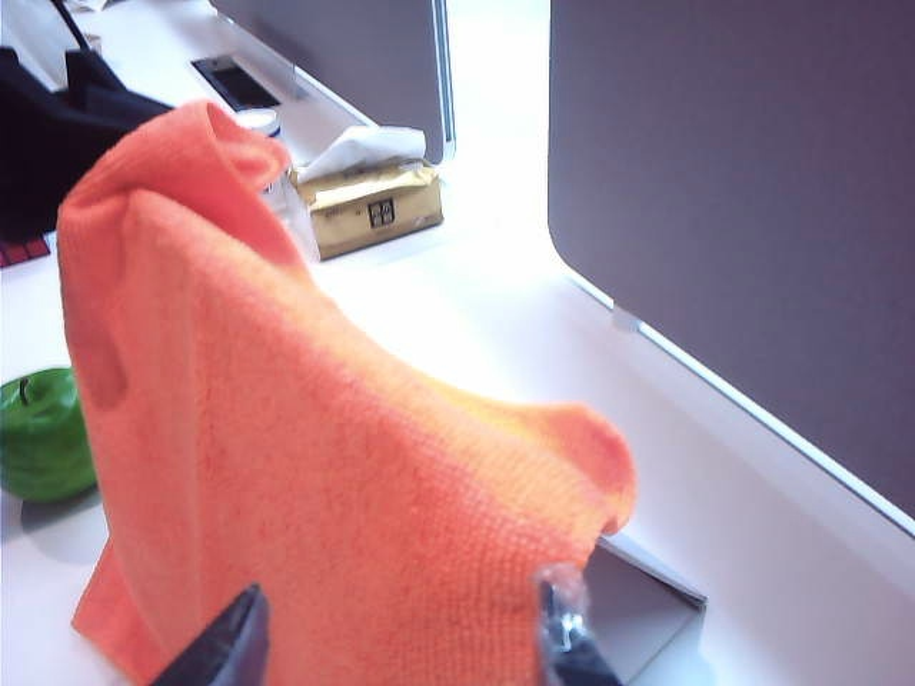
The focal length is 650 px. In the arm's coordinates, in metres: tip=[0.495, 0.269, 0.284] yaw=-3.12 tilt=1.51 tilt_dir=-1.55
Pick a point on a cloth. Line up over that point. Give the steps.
Cloth: at (328, 472)
Where the gripper would land: below the picture
Gap right in the picture ≈ -0.030 m
Gap up in the picture ≈ 0.061 m
Picture right, in the arm's axes = (cos(yaw), sin(yaw)) = (cos(-3.12), sin(-3.12)) = (-1.000, -0.022)
Picture up, in the arm's axes = (-sin(yaw), cos(yaw)) = (0.022, -1.000)
Move = gap right · picture right + gap up · picture up = -0.030 · (-1.000, -0.022) + 0.061 · (0.022, -1.000) = (0.031, -0.060) m
Goal = tip + move = (0.495, 0.269) + (0.031, -0.060) = (0.526, 0.209) m
Length of the move = √(0.031² + (-0.060)²) = 0.068 m
Lined up already (within 0.02 m)? 0.068 ≥ 0.02, so no
